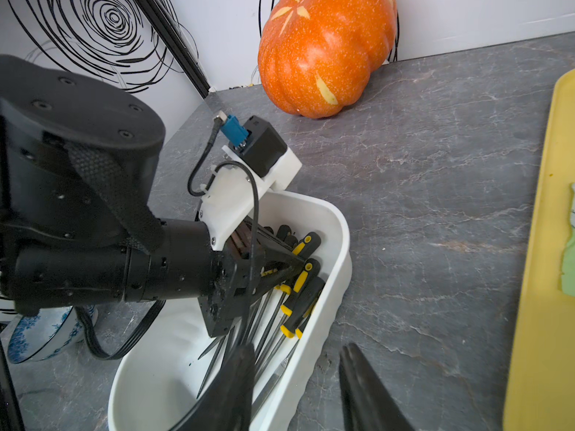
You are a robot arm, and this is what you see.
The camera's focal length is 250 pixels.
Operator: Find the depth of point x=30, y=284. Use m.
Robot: About 0.129 m
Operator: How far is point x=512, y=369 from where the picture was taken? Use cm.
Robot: About 15.8 cm
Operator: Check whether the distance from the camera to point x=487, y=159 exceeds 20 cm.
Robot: Yes
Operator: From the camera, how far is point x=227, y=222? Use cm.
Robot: About 18.9 cm
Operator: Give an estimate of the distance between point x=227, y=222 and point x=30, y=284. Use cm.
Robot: About 10.8 cm
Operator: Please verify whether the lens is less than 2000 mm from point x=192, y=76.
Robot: Yes
